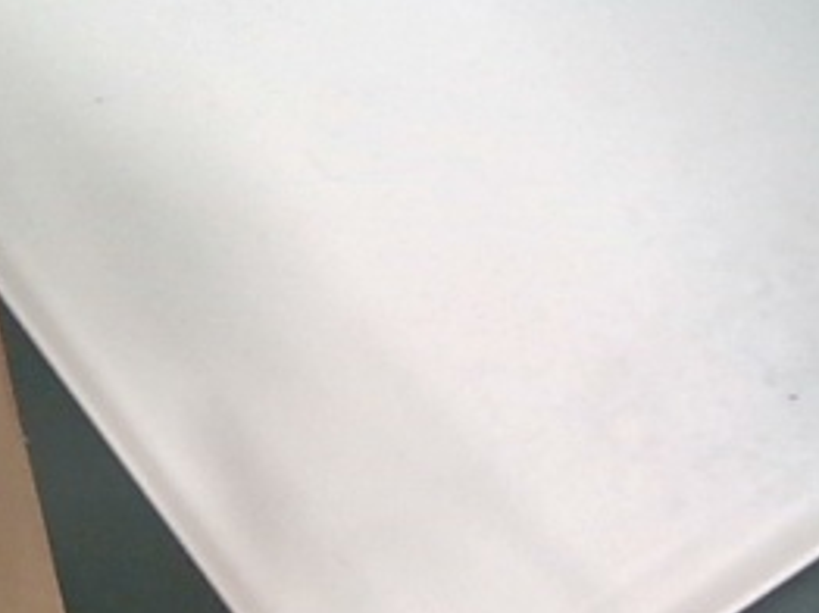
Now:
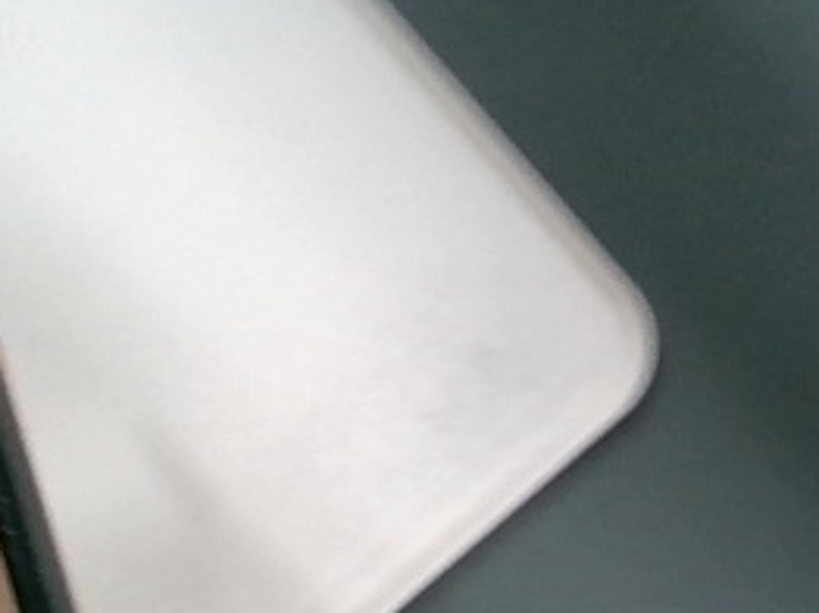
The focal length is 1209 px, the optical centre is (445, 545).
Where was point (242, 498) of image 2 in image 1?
[515, 468]
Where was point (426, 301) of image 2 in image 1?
[789, 225]
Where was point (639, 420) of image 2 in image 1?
out of view
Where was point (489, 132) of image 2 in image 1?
out of view
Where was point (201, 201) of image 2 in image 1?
[496, 68]
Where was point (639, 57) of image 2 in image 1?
out of view
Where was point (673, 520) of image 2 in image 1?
out of view
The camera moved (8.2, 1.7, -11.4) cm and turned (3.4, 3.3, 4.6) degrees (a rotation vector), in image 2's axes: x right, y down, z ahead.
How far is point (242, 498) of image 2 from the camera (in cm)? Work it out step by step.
In image 1: (515, 468)
Lens distortion: small
With the camera's turn undone = (515, 468) rotated by (-3.4, -3.3, -4.6) degrees = (442, 537)
Disparity in x = 442 - 242 = 200 px
Pixels from centre = 442 - 445 = -3 px
Depth = (focal length * move right - pixels from centre * move ahead) / disparity = (1209 * 8.2 - (-3) * (-11.4)) / 200 = (9913.8 - 34.2) / 200 = 9879.6 / 200 = 49.4 cm
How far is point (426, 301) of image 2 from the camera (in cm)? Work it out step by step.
In image 1: (789, 225)
Lens distortion: small
With the camera's turn undone = (789, 225) rotated by (-3.4, -3.3, -4.6) degrees = (688, 282)
Disparity in x = 688 - 426 = 262 px
Pixels from centre = 688 - 445 = 243 px
Depth = (focal length * move right - pixels from centre * move ahead) / disparity = (1209 * 8.2 - 243 * (-11.4)) / 262 = (9913.8 - (-2770.2)) / 262 = 12684 / 262 = 48.4 cm
